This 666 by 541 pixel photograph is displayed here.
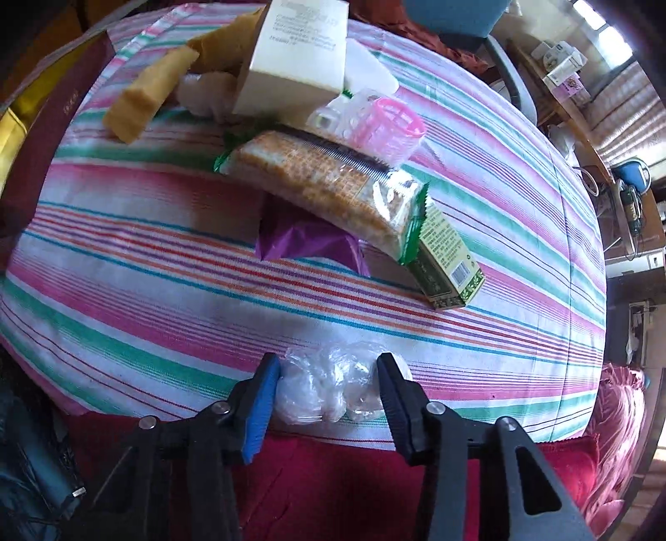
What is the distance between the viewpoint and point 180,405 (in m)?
0.124

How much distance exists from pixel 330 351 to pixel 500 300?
0.158 metres

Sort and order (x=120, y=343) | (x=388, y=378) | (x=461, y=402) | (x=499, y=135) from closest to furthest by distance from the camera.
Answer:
(x=388, y=378)
(x=120, y=343)
(x=461, y=402)
(x=499, y=135)

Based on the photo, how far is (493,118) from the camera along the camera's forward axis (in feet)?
0.713

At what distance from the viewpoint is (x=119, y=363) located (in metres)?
0.119

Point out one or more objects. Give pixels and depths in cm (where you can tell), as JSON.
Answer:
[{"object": "pale cardboard box", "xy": [300, 54]}, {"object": "bench", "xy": [137, 266], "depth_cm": 12.8}, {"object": "small green carton", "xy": [448, 266]}, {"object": "pink plastic mesh basket", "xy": [396, 125]}, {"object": "purple wrapper", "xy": [308, 241]}, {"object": "crumpled clear plastic bag", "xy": [329, 383]}]

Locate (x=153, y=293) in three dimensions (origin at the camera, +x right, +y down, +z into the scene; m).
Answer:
(-0.105, 0.001, 0.130)

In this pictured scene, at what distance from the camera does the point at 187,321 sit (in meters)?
0.132

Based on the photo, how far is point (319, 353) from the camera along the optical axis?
0.389ft

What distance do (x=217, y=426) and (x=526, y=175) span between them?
36.1 centimetres

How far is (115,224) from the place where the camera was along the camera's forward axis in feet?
0.412

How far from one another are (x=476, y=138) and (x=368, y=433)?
289 millimetres

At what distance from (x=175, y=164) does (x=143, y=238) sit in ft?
0.181

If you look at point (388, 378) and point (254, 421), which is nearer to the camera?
point (254, 421)

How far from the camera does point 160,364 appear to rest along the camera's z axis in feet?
0.411

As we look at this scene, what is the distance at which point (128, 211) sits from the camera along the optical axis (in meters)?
0.128

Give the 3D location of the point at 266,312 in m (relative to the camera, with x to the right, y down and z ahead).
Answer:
(-0.034, 0.012, 0.142)

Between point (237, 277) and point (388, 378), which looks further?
point (237, 277)
